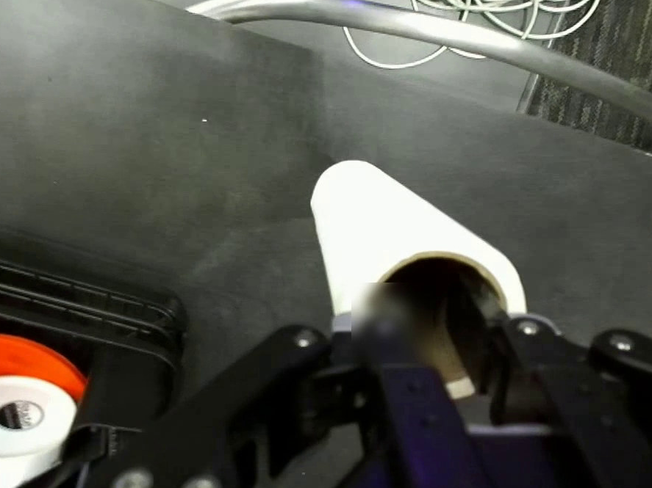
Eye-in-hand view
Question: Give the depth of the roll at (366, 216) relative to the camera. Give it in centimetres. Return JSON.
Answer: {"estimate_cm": 18.9}

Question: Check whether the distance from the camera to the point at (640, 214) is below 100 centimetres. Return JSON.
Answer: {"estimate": true}

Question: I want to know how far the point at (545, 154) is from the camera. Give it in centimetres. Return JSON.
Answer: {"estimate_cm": 42.4}

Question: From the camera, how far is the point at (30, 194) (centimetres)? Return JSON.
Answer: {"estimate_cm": 42.2}

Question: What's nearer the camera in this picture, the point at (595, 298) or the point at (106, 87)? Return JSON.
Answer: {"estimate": "point at (106, 87)"}

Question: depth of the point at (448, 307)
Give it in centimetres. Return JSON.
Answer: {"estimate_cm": 18.1}

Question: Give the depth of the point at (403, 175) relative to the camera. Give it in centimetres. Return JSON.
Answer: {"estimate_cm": 42.4}

